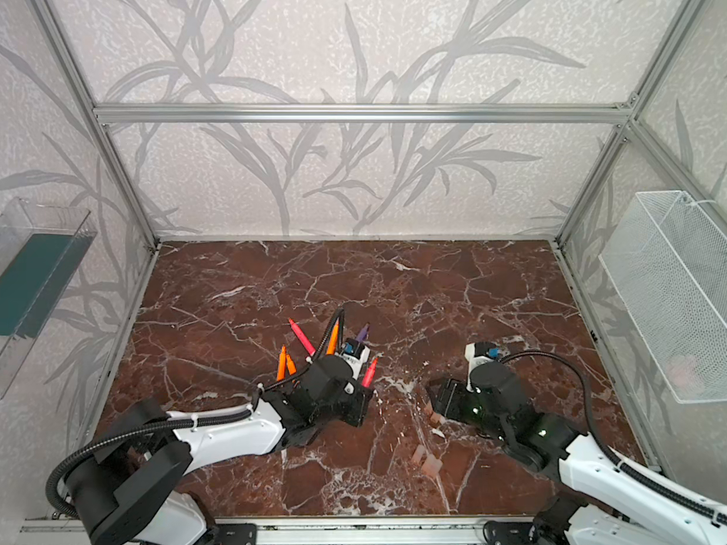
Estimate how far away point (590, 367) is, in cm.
98.4
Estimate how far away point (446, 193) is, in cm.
117.5
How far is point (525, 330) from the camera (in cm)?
105.1
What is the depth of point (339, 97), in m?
0.966
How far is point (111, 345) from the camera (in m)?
1.072
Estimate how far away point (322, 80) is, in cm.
93.7
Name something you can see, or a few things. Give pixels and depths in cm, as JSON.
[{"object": "aluminium frame horizontal bar", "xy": [103, 113], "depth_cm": 95.4}]
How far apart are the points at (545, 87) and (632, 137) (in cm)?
23.4
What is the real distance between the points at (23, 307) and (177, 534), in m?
0.388
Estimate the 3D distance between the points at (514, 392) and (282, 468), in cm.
47.2
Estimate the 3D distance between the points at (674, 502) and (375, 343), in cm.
62.1
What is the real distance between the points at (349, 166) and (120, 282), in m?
0.665
